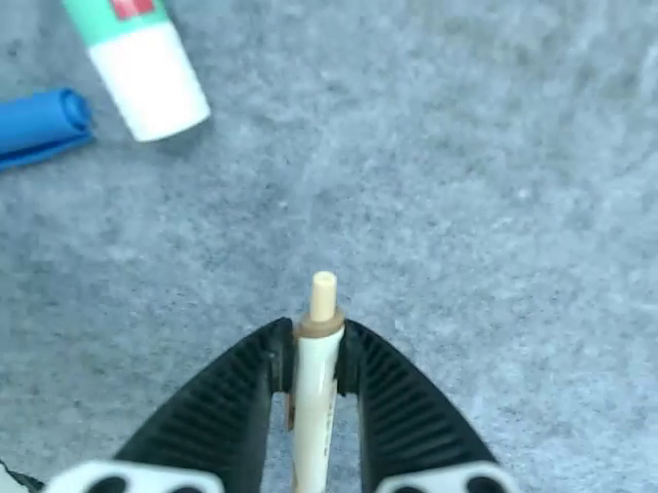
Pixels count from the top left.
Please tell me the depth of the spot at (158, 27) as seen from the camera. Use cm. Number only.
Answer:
10.6
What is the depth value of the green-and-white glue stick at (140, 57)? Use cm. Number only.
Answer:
10.6
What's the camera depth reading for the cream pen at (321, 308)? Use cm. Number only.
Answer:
11.9
